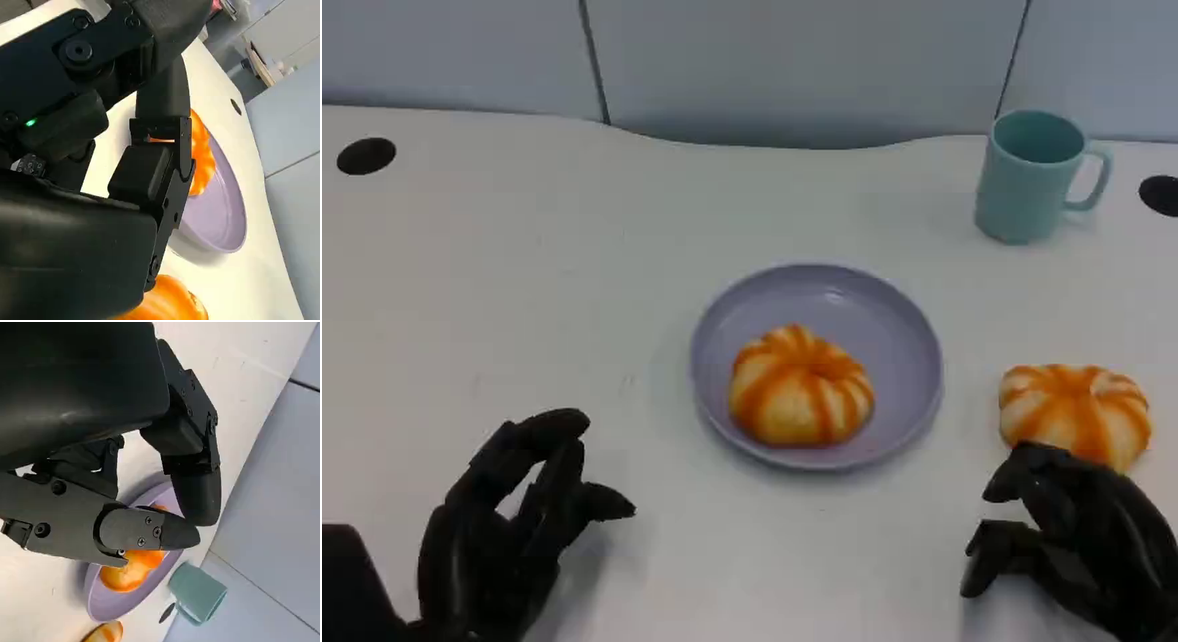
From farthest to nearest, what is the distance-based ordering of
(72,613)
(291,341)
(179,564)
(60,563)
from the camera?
(179,564) → (291,341) → (72,613) → (60,563)

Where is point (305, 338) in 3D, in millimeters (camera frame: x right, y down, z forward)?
(247, -244, 476)

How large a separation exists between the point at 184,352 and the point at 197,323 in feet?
0.083

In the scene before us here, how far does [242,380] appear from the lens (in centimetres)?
37.0

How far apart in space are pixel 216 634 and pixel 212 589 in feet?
0.759

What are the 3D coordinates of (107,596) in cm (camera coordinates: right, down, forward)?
(-6.4, 14.0, 35.3)

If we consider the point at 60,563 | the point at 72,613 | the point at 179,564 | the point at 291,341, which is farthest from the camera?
the point at 179,564

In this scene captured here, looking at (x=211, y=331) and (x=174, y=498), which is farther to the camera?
(x=174, y=498)

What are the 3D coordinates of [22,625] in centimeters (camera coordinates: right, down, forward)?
(-12.2, 12.9, 25.8)

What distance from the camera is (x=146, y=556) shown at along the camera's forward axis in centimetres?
29.0

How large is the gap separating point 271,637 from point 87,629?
15.80 inches

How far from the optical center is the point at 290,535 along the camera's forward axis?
1.736 ft

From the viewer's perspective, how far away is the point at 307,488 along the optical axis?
1.646 feet

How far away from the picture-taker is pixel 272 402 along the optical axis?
1.689ft

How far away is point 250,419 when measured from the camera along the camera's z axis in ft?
1.547

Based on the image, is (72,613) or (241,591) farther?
(241,591)

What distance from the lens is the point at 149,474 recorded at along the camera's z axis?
30.4cm

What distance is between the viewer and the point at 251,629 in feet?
1.979

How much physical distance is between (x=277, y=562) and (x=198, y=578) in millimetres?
161

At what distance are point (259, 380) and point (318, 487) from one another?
0.723ft

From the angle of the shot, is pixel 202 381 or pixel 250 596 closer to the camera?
pixel 202 381

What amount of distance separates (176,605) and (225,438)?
354 millimetres

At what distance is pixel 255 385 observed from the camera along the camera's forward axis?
1.346ft
